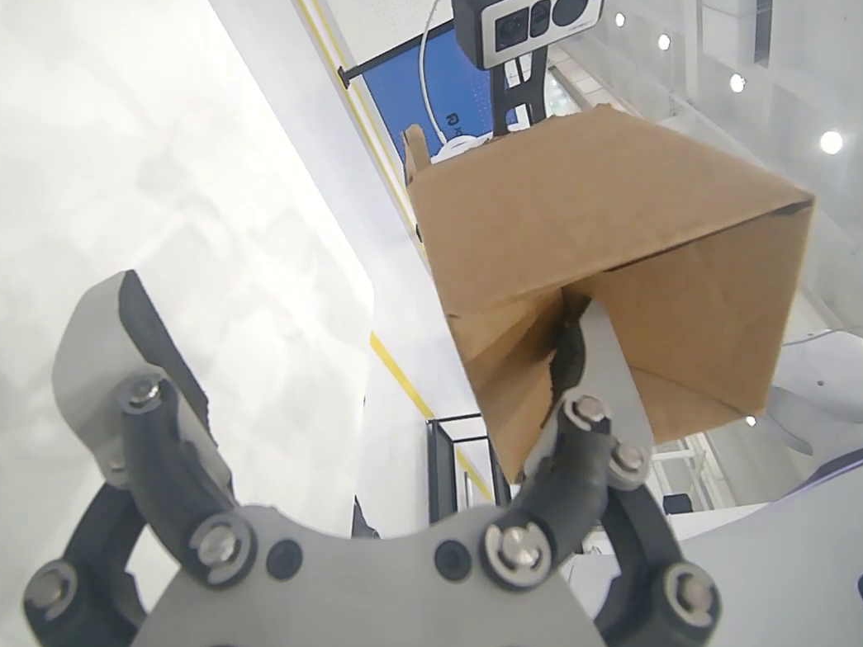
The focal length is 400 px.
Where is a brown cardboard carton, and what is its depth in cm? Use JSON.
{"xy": [601, 203], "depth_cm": 9.8}
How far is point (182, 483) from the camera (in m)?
0.062
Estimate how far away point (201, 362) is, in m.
0.298
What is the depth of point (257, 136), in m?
0.451
